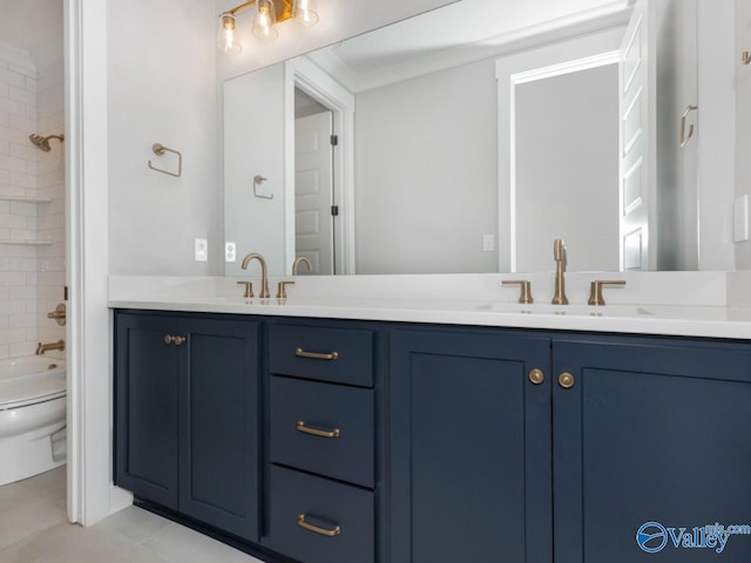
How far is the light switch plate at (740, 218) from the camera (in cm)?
110.9
